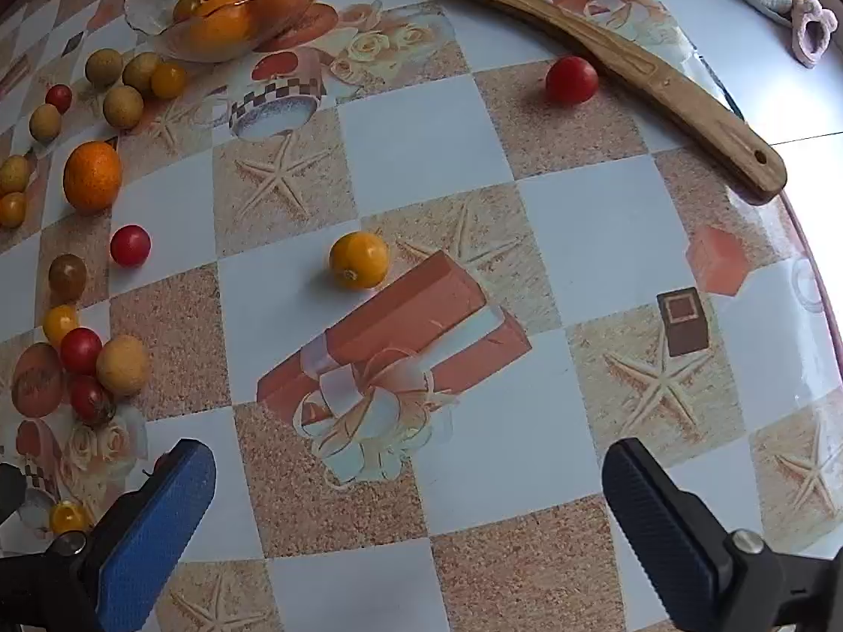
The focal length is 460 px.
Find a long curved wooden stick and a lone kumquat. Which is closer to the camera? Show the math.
Long curved wooden stick: pixel (569, 26), depth ≈ 18.5 cm
Lone kumquat: pixel (359, 260), depth ≈ 16.5 cm
Compare the depths: 16.5 < 18.5
Closer to the camera: lone kumquat
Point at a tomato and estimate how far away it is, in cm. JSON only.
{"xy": [570, 80], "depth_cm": 17.2}
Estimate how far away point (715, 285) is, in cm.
15.8
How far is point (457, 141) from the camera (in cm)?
18.8
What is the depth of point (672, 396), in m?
0.15
